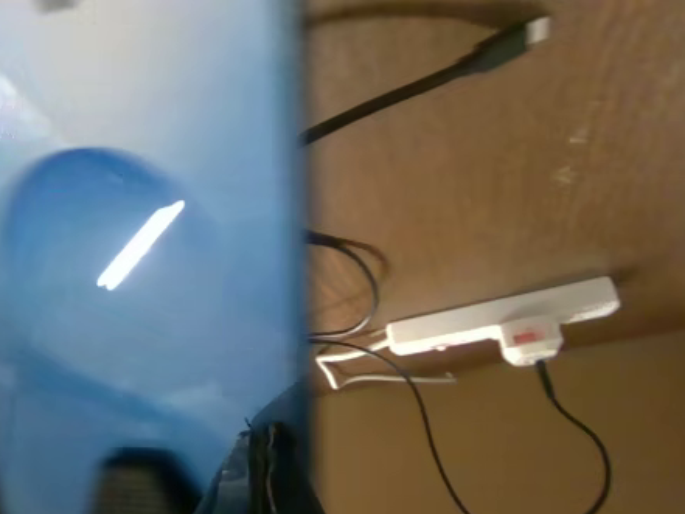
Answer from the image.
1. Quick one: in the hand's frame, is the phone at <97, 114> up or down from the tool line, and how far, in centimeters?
Up 4.8cm.
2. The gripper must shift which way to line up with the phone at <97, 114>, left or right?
Left.
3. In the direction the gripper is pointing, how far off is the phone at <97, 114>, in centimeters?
About 10.4cm.
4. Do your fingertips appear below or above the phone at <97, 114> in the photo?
Below.
